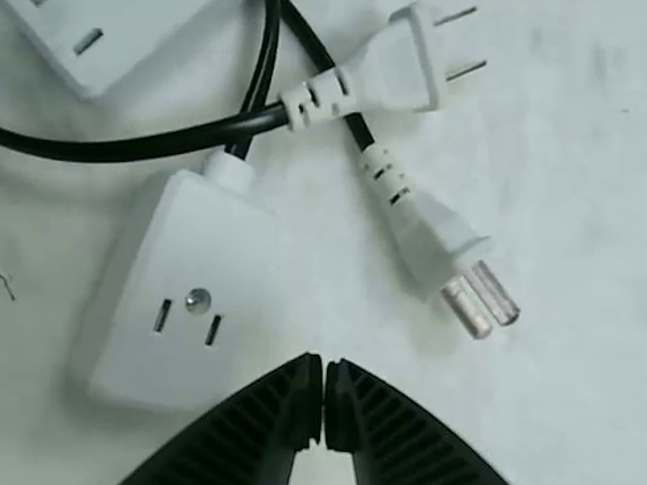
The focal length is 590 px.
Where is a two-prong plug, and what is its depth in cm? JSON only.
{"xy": [443, 252], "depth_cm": 12.9}
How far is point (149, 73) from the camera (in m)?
0.139
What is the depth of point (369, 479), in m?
0.094
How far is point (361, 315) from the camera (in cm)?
14.8
